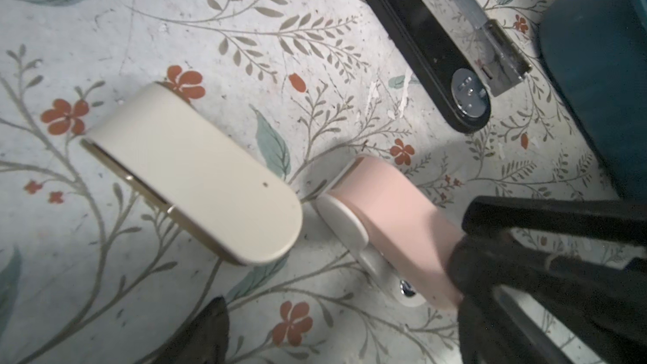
If you nudge a selection box from the small beige stapler at pixel (x=216, y=191) to the small pink stapler at pixel (x=396, y=233) on this image using arrow keys, do you press right or left?
Right.
Were the wrist camera rolled upside down about its lens axis, would the small pink stapler at pixel (x=396, y=233) show up to the right or left of the small beige stapler at pixel (x=216, y=191)?
Left.
